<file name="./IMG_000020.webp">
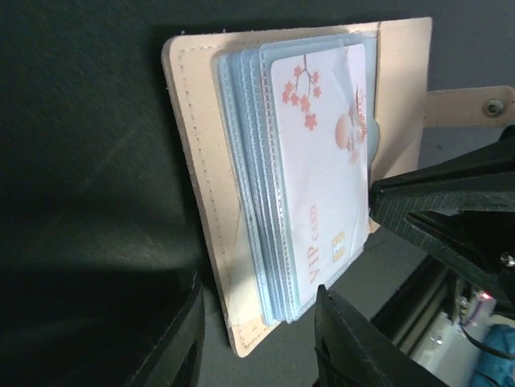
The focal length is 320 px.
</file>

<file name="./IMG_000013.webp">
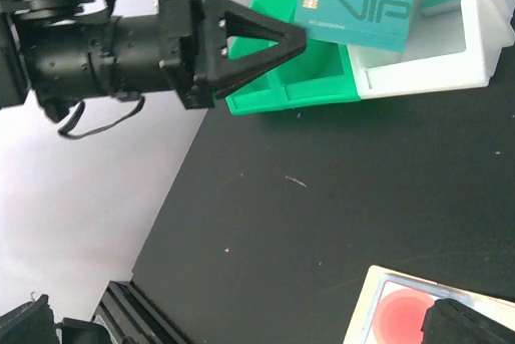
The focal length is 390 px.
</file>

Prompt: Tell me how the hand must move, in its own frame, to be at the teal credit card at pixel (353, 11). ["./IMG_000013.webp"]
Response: You'd move 3.4 in to the right, 2.4 in up and 9.8 in forward.

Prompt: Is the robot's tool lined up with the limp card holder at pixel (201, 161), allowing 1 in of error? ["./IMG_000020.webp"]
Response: No

